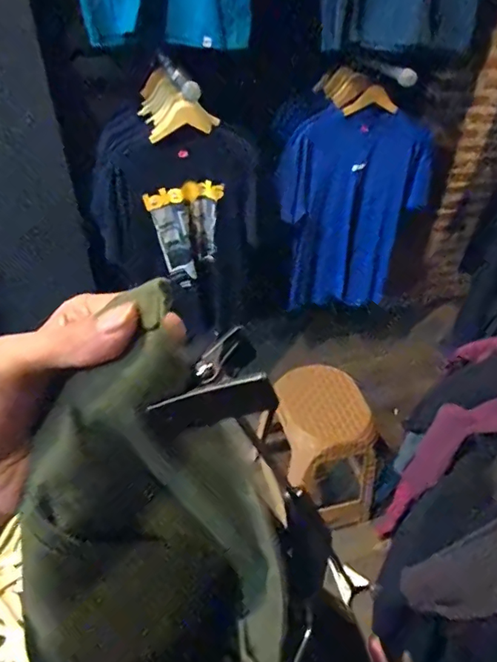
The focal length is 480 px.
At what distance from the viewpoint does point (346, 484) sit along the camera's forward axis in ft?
5.763

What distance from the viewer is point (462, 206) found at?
221.9 cm

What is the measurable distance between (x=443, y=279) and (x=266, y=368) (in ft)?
3.266

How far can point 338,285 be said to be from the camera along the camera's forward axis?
196.0 cm

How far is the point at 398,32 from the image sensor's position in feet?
4.512

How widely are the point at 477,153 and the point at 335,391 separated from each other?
4.292ft

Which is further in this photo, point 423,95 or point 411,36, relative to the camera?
point 423,95

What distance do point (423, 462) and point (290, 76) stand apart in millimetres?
1104

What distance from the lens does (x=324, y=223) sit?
1.757 m

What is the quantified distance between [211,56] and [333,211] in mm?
706

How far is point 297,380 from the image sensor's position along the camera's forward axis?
1.527m

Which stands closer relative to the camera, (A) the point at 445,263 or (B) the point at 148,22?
(B) the point at 148,22

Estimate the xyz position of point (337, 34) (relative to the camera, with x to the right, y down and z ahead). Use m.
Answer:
(0.246, -0.818, 1.331)

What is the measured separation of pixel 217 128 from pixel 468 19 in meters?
0.787

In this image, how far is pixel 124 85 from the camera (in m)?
1.400

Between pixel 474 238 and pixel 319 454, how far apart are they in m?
1.472

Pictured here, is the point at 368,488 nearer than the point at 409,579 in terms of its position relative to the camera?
No

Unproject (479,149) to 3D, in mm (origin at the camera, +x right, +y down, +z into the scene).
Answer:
(972, -765, 2038)

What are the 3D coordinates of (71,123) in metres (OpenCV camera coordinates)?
(-0.531, -0.622, 1.449)

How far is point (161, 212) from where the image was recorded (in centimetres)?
146.4

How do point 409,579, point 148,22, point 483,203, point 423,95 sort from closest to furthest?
point 409,579, point 148,22, point 423,95, point 483,203

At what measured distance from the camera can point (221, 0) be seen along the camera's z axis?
44.61 inches

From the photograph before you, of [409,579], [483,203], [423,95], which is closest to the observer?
[409,579]
